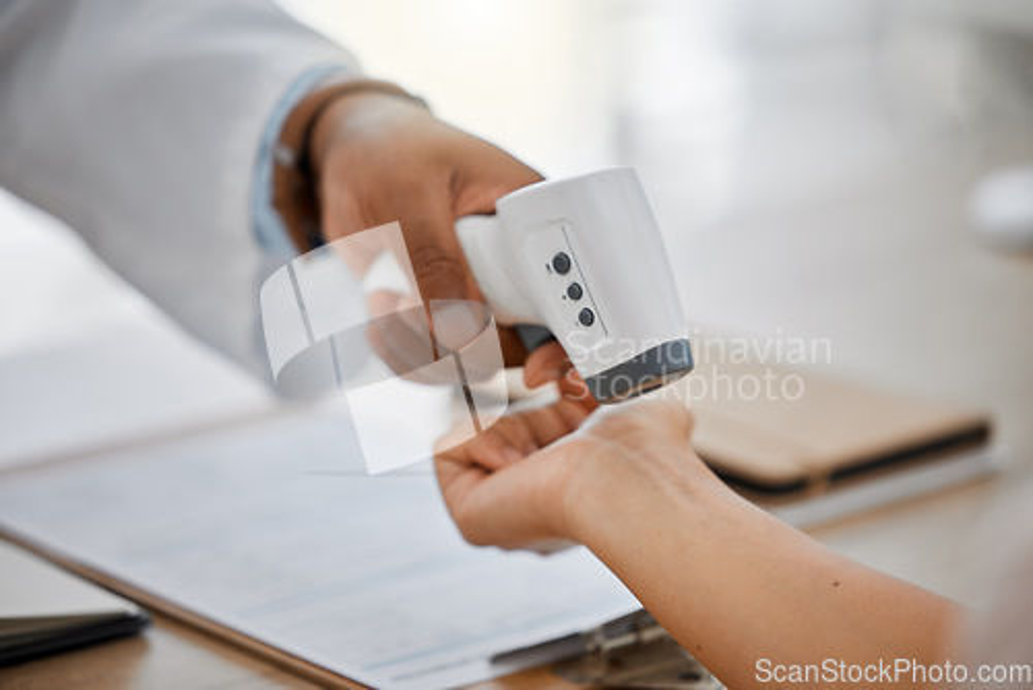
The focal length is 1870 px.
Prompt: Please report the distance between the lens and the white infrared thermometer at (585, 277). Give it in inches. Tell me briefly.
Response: I'd say 27.8 in.

